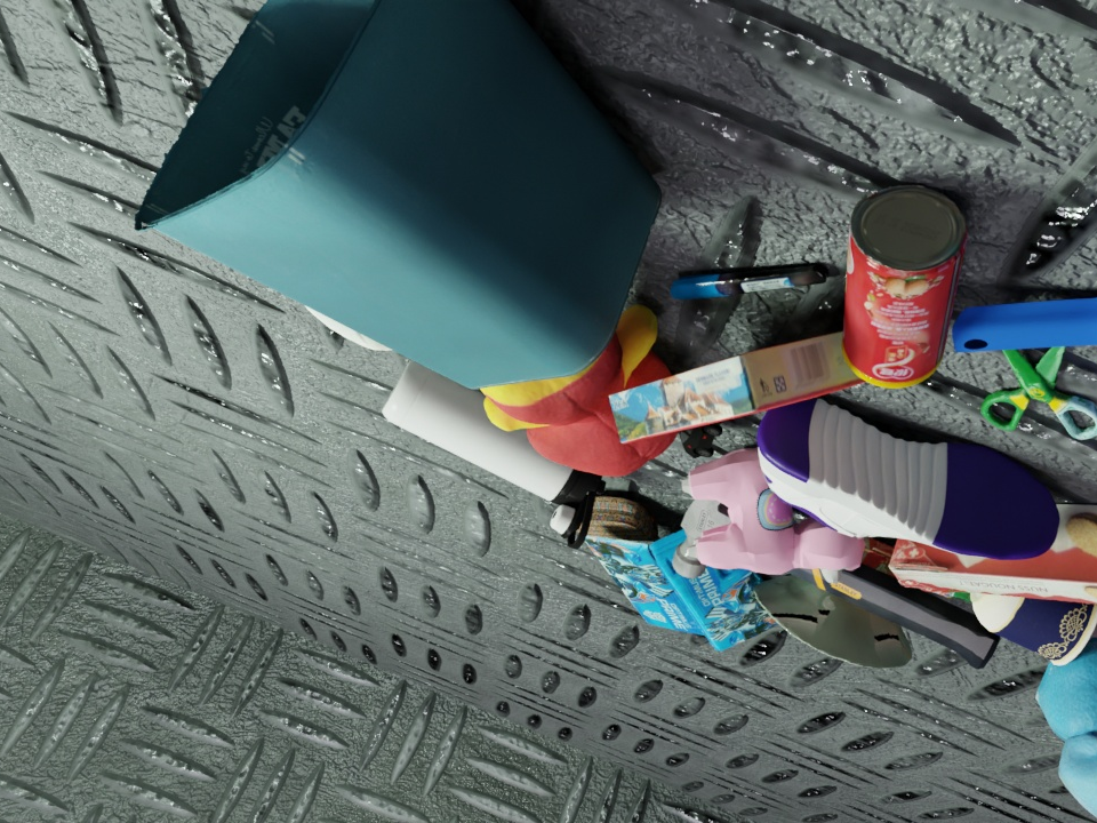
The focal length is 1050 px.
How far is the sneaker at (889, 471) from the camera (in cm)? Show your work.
Opposite edges: (756, 444), (1058, 530)
Actual span across the line of sight ~ 25.5 cm
Span in the image = sqrt((1058 - 756)**2 + (530 - 444)**2) = 314 px
Depth = focal length * actual span / span in the image = 1050 * 25.5 / 314 = 85.3 cm
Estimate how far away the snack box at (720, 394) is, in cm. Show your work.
Opposite edges: (615, 420), (845, 358)
Actual span across the line of sight ~ 16.7 cm
Span in the image = sqrt((845 - 615)**2 + (420 - 358)**2) = 238 px
Depth = focal length * actual span / span in the image = 1050 * 16.7 / 238 = 73.7 cm
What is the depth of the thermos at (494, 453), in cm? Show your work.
Opposite edges: (394, 386), (588, 519)
Actual span across the line of sight ~ 23.3 cm
Span in the image = sqrt((588 - 394)**2 + (519 - 386)**2) = 235 px
Depth = focal length * actual span / span in the image = 1050 * 23.3 / 235 = 104.1 cm
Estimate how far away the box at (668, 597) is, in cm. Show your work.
Opposite edges: (586, 536), (752, 638)
Actual span across the line of sight ~ 21.9 cm
Span in the image = sqrt((752 - 586)**2 + (638 - 536)**2) = 195 px
Depth = focal length * actual span / span in the image = 1050 * 21.9 / 195 = 117.9 cm
